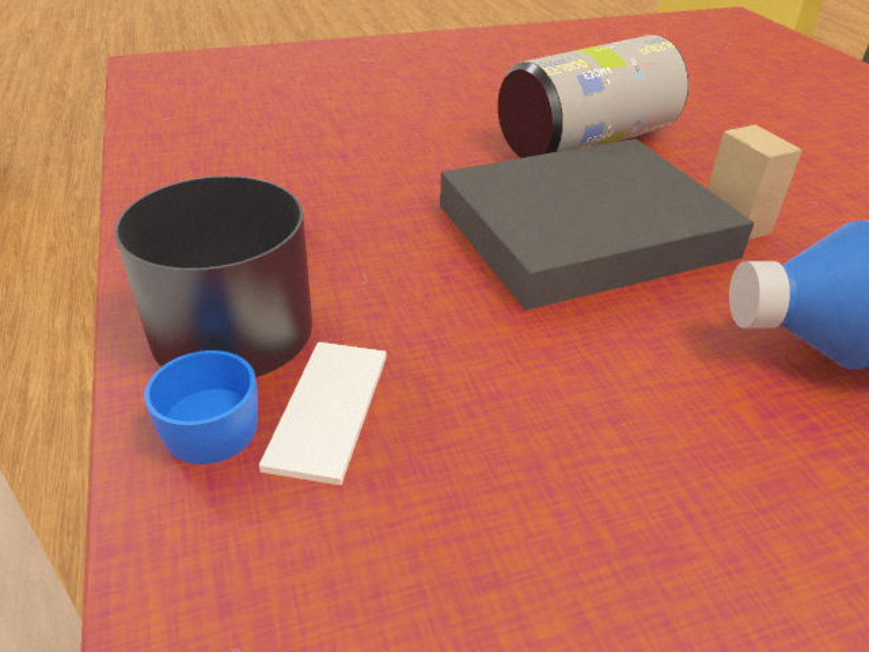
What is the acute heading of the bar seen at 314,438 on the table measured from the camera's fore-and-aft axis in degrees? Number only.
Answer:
9
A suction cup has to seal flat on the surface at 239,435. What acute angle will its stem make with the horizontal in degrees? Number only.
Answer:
8
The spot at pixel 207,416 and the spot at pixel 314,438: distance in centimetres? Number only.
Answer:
5
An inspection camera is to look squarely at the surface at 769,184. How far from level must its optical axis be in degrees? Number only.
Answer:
0
